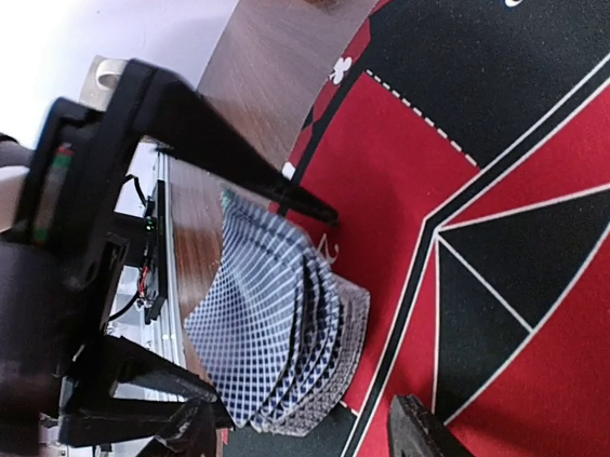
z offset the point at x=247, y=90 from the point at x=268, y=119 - 0.046 m.
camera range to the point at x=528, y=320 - 0.075 m.
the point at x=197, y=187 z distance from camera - 0.332 m.
